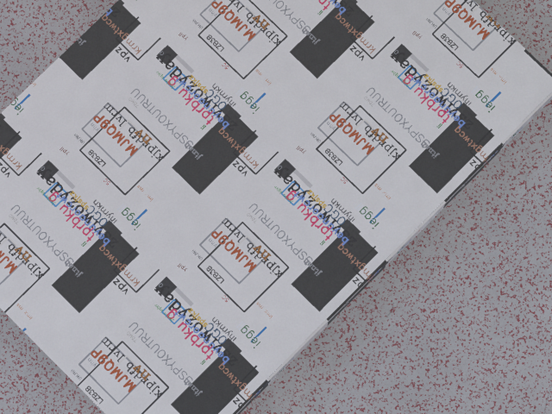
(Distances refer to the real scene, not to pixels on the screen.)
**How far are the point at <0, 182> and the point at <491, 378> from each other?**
21.5 centimetres.

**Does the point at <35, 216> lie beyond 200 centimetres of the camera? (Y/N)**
N.

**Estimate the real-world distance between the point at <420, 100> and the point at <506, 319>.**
9.7 centimetres.

